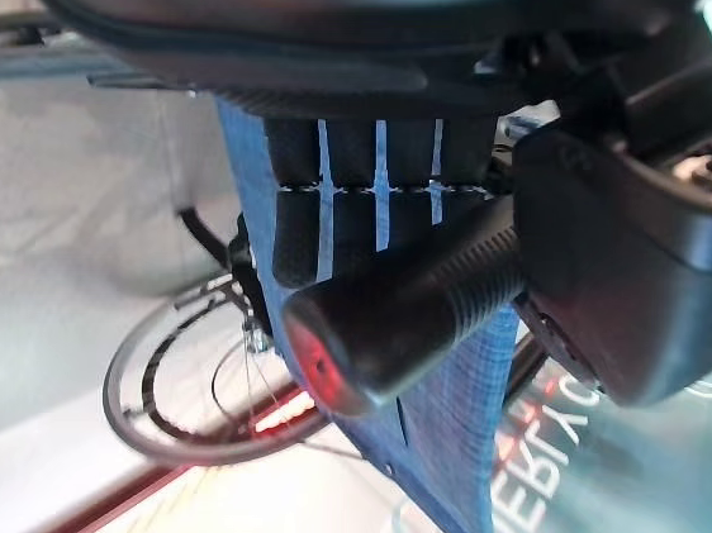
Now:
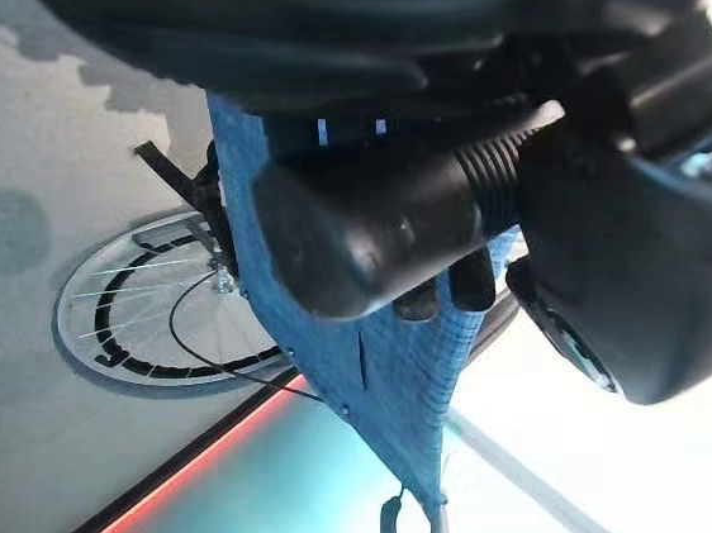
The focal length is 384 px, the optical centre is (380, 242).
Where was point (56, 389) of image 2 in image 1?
[104, 459]
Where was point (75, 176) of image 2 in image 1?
[122, 254]
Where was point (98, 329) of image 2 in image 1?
[144, 399]
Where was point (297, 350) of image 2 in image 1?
hidden
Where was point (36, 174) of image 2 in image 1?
[87, 255]
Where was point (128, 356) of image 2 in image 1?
[173, 425]
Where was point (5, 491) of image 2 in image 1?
out of view
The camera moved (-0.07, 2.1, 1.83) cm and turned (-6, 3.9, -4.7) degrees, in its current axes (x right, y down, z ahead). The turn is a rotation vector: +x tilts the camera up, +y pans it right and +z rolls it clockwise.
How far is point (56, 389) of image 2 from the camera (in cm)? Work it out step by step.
Match in image 1: (104, 459)
Lens distortion: small
Corrected for the turn = (104, 459) rotated by (6, -3.9, 4.7) degrees = (62, 395)
Shift in x = 62 − 56 = 6 px, too small to triangulate
Depth ≈ 83.6 cm
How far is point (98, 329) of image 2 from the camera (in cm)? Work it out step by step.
Match in image 1: (144, 399)
Lens distortion: small
Corrected for the turn = (144, 399) rotated by (6, -3.9, 4.7) degrees = (105, 339)
Shift in y = 339 − 329 = 10 px
Pixels from centre = 339 − 242 = 97 px
Depth = (focal length × move down − pixels from centre × move ahead) ÷ shift = (384 × 2.1 − 97 × 1.83) ÷ 10 = (806.4 − 177.51) ÷ 10 = 628.89 ÷ 10 = 62.9 cm
